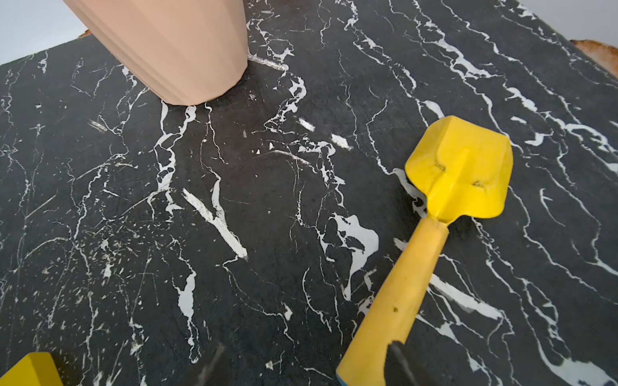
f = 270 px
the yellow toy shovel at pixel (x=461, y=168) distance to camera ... 17.6 cm
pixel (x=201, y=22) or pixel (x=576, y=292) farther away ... Pixel (x=201, y=22)
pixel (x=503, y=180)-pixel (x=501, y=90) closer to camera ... Pixel (x=503, y=180)
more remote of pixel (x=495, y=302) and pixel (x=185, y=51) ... Pixel (x=185, y=51)
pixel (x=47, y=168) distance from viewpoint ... 24.7 cm
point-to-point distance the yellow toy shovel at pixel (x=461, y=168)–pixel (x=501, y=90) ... 11.5 cm
